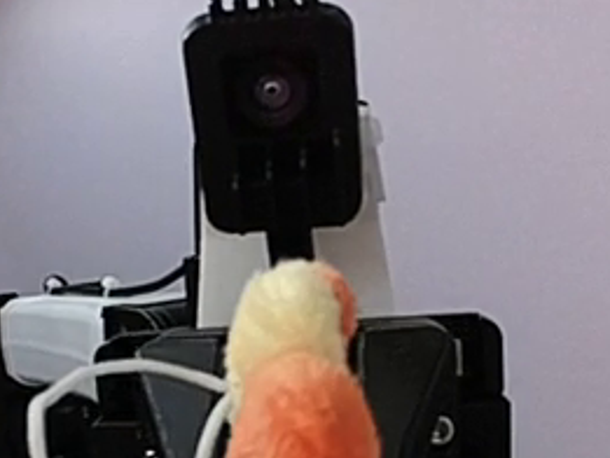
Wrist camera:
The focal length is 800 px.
1. Is the separation between pixel (x=548, y=176) and the camera under 100 cm? True or false?
True.
2. Tell me the distance from the viewpoint to pixel (x=503, y=106). Tell me briefly.
Measured from the camera, pixel (x=503, y=106) is 71.8 cm away.
3. Which sits in front relative to the camera, pixel (x=258, y=382) or pixel (x=569, y=94)? Tell me briefly.
Of pixel (x=569, y=94) and pixel (x=258, y=382), the one nearer the lens is pixel (x=258, y=382).
4. What's the camera depth reading for pixel (x=538, y=209)? Tell me briefly.
The depth of pixel (x=538, y=209) is 72.1 cm.
5. Estimate the camera's range to pixel (x=183, y=237). Tell me briefly.
Relative to the camera, pixel (x=183, y=237) sits at a depth of 72.8 cm.
6. Compute the depth of pixel (x=5, y=125) in camera coordinates. Tell me briefly.
Pixel (x=5, y=125) sits 72.9 cm from the camera.
7. how far between pixel (x=5, y=125) and pixel (x=258, y=382)
Tell me briefly.
Pixel (x=5, y=125) and pixel (x=258, y=382) sit about 73.1 cm from each other.
